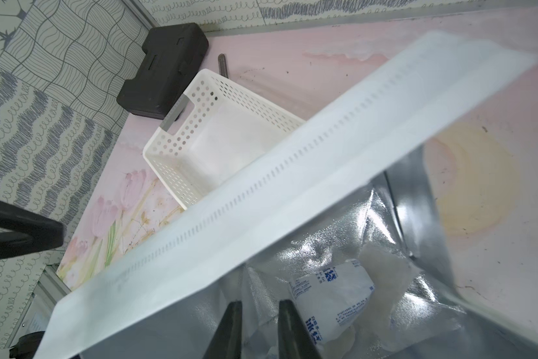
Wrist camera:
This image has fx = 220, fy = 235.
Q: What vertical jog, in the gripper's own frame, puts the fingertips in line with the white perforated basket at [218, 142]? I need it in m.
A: Down by 0.044 m.
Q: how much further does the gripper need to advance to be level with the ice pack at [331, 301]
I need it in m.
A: 0.108 m.
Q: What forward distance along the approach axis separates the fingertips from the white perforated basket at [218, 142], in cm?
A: 40.5 cm.
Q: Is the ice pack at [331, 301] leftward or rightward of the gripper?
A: Right.
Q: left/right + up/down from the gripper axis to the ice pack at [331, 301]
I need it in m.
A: Right by 0.084 m, down by 0.133 m.
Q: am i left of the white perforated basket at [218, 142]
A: No.
